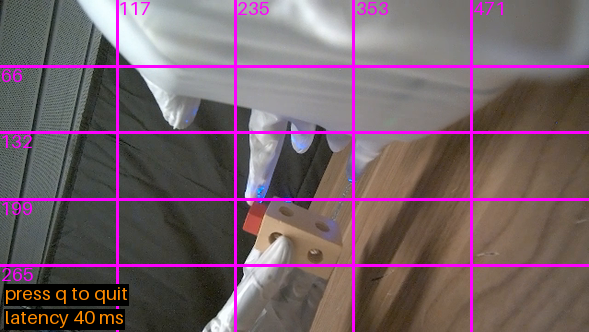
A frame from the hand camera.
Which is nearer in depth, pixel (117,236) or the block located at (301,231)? block located at (301,231)
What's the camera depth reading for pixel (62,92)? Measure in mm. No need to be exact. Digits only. 1083
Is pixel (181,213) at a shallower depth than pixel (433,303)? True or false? False
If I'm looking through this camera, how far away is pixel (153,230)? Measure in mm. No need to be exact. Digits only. 736
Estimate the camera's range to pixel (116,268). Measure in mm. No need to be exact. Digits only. 771
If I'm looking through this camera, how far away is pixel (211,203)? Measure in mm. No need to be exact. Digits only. 703
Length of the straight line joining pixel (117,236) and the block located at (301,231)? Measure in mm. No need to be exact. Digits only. 903
